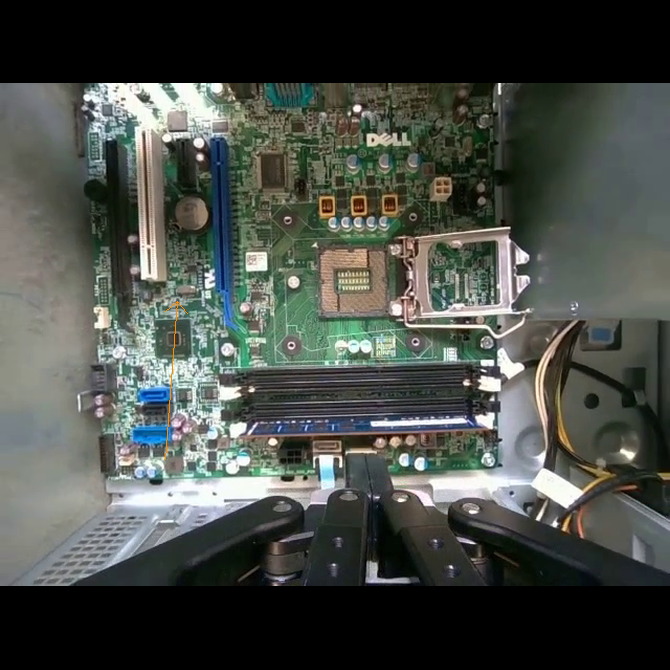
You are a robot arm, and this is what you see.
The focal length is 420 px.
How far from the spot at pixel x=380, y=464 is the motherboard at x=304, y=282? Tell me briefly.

Looks like 13.3 cm.

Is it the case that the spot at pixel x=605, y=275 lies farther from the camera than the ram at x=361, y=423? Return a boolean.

False

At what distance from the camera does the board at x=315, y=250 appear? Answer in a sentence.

It's 25.0 cm away.

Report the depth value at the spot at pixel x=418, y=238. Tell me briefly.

24.3 cm or so.

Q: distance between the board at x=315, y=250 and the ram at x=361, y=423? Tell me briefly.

Estimated: 10.6 cm.

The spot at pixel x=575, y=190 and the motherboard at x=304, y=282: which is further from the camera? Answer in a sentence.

I'd go with the motherboard at x=304, y=282.

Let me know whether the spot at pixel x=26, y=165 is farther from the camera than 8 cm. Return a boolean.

True

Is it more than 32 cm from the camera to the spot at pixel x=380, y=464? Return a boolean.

False

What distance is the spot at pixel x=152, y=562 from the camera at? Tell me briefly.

8.3 cm from the camera.

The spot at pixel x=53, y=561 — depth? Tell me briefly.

20.4 cm from the camera.

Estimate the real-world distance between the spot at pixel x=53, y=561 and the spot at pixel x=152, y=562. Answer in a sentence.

It's about 17.2 cm.

